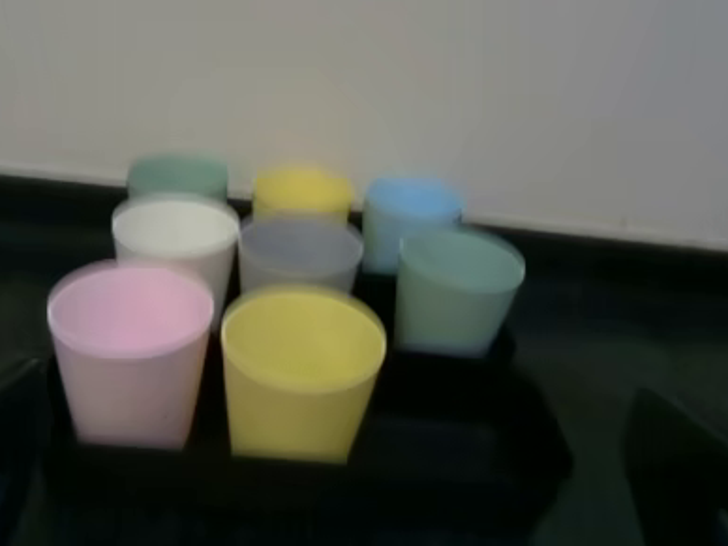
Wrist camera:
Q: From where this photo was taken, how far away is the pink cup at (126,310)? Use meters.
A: 0.309 m
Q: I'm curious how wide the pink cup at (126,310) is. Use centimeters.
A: 6.4 cm
